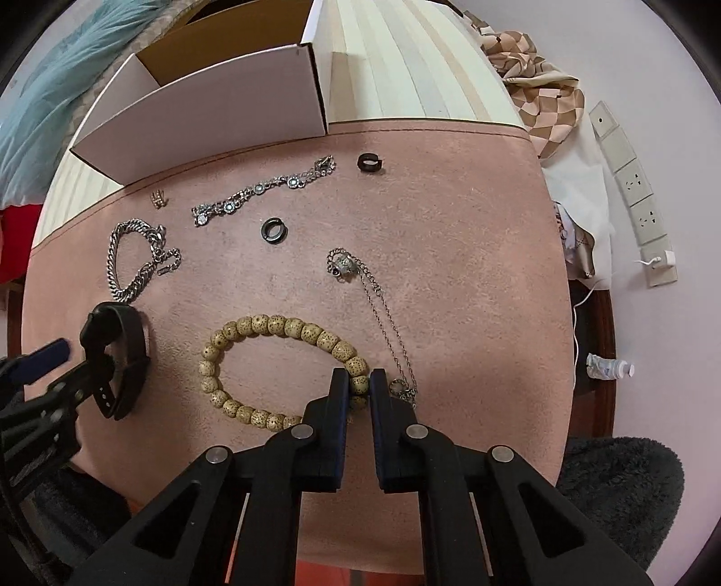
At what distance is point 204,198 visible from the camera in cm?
14.7

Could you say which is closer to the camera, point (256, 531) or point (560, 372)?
point (256, 531)

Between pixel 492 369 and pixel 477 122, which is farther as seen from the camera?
pixel 477 122

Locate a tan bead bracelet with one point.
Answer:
(253, 325)

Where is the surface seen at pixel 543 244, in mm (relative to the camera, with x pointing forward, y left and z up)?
(136, -110, 37)

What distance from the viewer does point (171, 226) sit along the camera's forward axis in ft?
0.476

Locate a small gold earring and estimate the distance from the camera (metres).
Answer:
(158, 199), 0.148 metres

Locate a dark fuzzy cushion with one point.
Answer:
[622, 487]

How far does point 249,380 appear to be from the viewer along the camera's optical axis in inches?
5.15

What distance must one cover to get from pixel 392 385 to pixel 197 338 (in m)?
0.107

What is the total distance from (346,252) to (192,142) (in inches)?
5.06

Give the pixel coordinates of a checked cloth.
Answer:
(541, 99)

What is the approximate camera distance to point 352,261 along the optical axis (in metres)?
0.137

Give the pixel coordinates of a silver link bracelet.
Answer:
(262, 189)

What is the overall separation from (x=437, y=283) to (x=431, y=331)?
0.078ft

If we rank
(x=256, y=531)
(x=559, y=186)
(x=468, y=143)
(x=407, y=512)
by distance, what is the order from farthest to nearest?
1. (x=559, y=186)
2. (x=468, y=143)
3. (x=407, y=512)
4. (x=256, y=531)

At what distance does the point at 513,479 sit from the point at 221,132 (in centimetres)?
20.9

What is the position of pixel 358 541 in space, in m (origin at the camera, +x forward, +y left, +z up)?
(0.116, 0.000, -0.133)

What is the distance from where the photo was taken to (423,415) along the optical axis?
126mm

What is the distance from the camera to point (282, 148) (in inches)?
5.86

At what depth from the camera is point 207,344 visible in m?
0.133

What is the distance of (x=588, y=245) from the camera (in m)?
0.389
